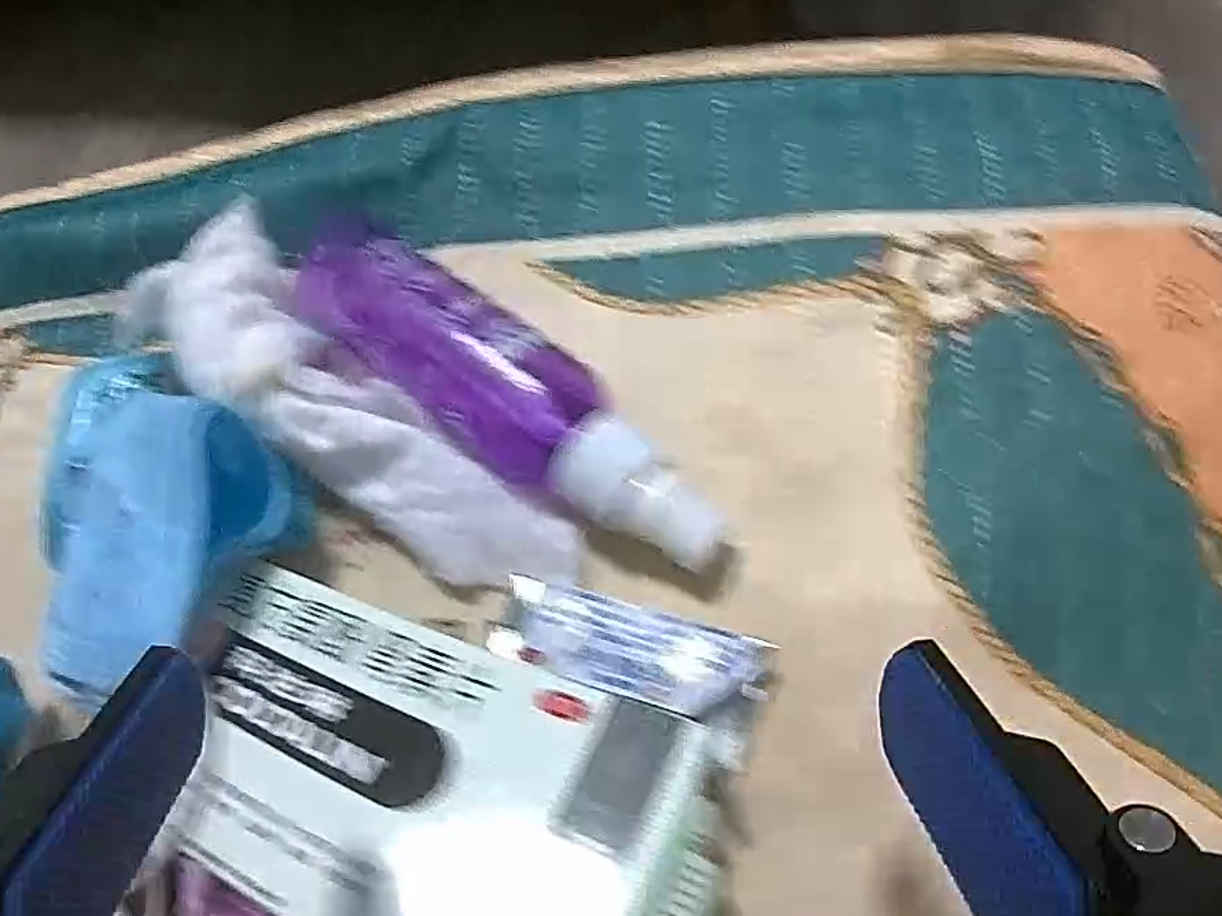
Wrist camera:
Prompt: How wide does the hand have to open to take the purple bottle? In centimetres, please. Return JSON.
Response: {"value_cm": 3.1}

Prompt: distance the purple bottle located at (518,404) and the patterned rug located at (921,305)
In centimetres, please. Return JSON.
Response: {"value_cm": 10.3}

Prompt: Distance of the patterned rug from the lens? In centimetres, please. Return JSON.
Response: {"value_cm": 19.4}

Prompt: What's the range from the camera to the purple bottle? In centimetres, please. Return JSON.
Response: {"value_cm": 18.7}

